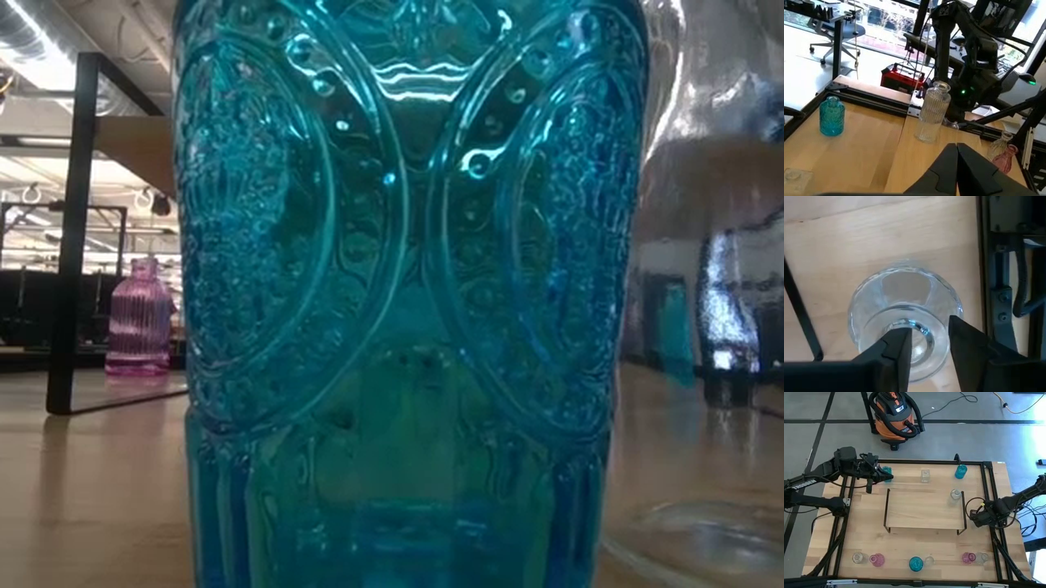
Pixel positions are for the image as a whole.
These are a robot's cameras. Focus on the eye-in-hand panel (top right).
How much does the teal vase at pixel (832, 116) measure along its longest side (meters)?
0.116 m
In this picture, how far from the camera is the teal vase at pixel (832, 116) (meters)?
0.555 m
